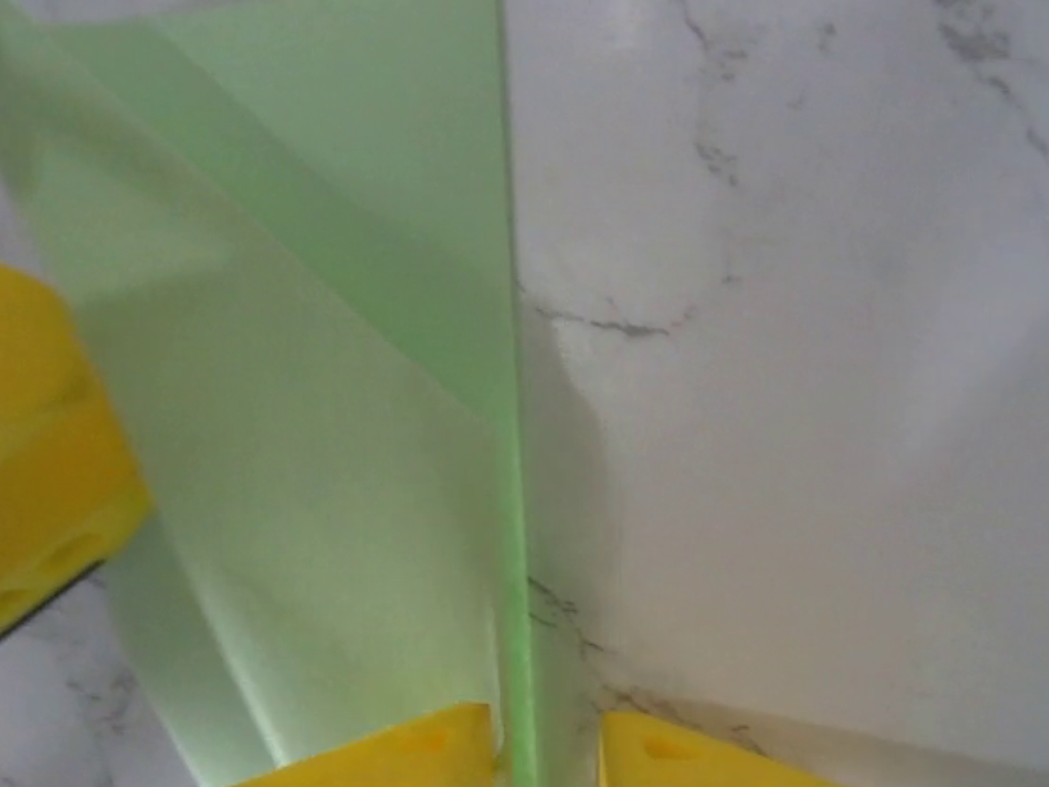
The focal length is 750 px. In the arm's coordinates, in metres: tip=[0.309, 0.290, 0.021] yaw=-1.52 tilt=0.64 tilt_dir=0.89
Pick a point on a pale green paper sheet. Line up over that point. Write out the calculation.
Pale green paper sheet: at (261, 189)
Where the gripper would land: (582, 721)
Gap right in the image ≈ -0.057 m
Gap up in the image ≈ 0.081 m
Image right, in the arm's axes = (cos(yaw), sin(yaw)) = (cos(-1.52), sin(-1.52)) = (0.051, -0.999)
Image up, in the arm's axes = (-sin(yaw), cos(yaw)) = (0.999, 0.051)
Move = gap right · image right + gap up · image up = -0.057 · (0.051, -0.999) + 0.081 · (0.999, 0.051) = (0.078, 0.061) m
New position = tip + move = (0.309, 0.290) + (0.078, 0.061) = (0.387, 0.351) m
Length of the move = √(0.078² + 0.061²) = 0.099 m
Lined up before moving (within 0.02 m)? 0.099 ≥ 0.02, so no
